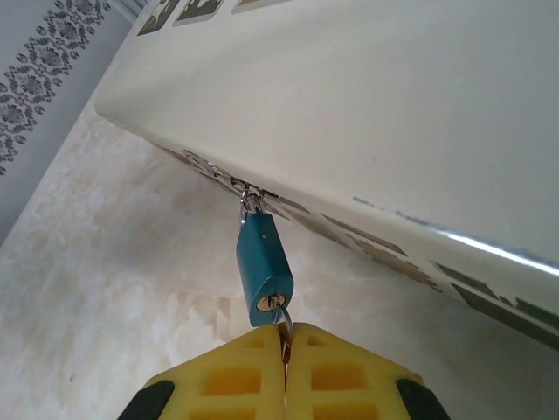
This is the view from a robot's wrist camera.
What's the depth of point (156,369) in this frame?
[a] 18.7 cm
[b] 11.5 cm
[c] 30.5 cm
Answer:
a
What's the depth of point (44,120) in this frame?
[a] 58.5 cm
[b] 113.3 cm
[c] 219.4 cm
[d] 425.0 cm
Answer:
a
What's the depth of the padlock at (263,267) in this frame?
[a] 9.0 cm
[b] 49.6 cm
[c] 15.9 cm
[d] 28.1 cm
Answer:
a
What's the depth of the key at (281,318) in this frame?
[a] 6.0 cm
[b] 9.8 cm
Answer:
b
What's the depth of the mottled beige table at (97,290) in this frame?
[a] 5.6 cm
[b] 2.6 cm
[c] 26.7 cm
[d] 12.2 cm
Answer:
c
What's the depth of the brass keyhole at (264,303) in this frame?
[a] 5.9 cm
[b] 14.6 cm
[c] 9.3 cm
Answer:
c
